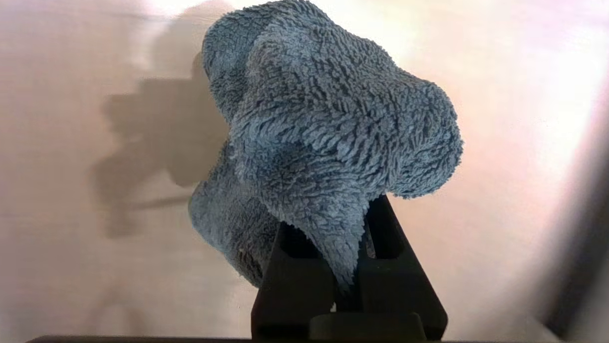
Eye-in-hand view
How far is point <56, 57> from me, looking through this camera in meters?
approx. 0.186 meters
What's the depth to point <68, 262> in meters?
approx. 0.239 meters
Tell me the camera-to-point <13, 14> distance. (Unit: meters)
approx. 0.173 meters
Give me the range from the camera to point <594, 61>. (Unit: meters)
approx. 0.341 meters
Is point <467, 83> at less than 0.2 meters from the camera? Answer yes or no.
no
